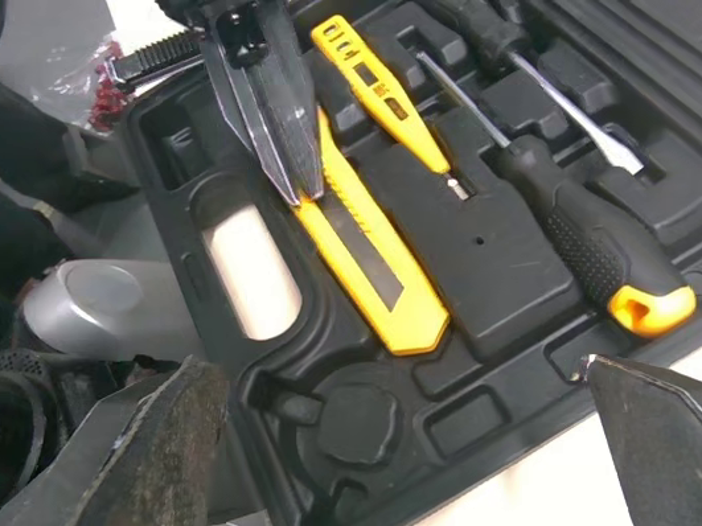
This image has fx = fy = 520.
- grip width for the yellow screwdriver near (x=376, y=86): 0.6 in
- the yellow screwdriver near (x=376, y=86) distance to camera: 8.8 in
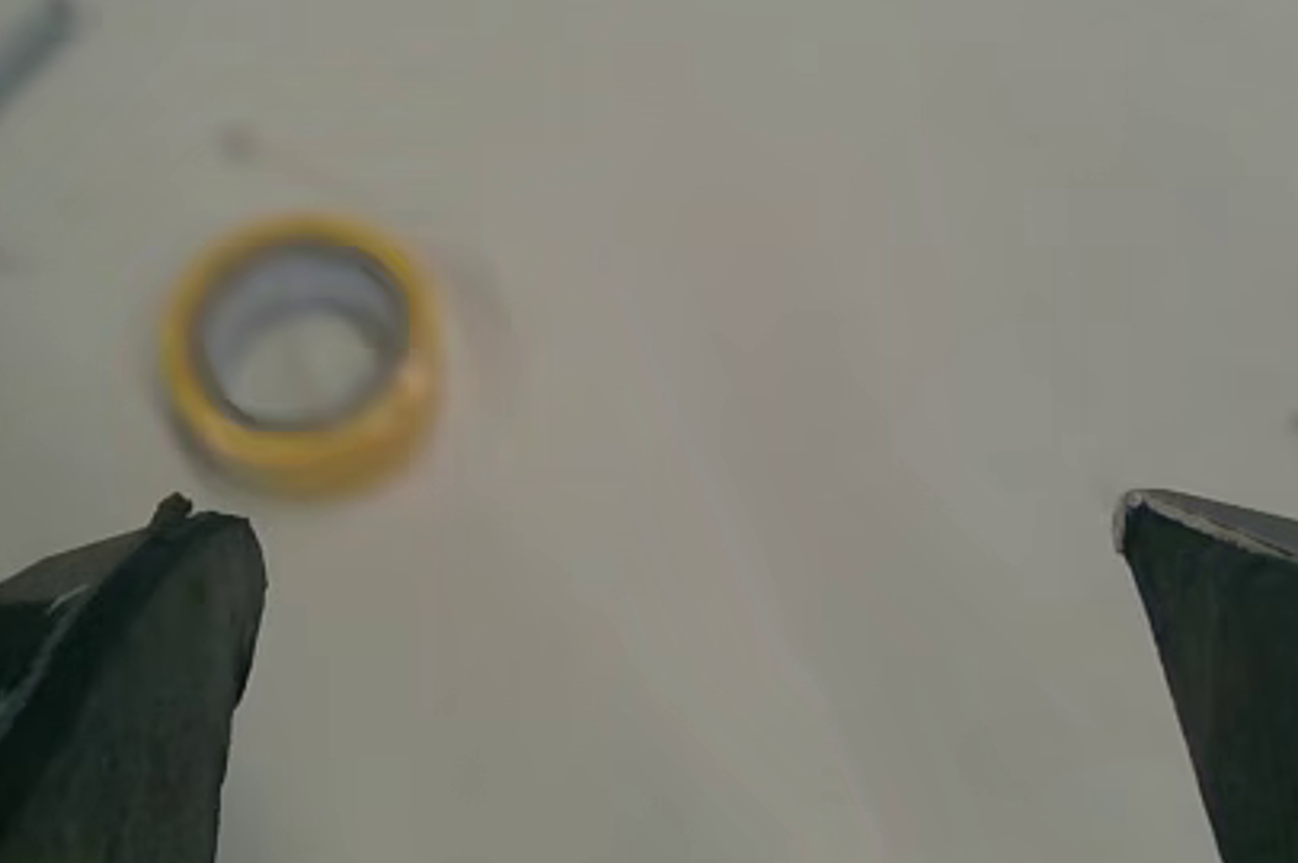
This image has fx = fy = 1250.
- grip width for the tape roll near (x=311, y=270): 1.6 in
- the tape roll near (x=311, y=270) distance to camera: 8.1 in
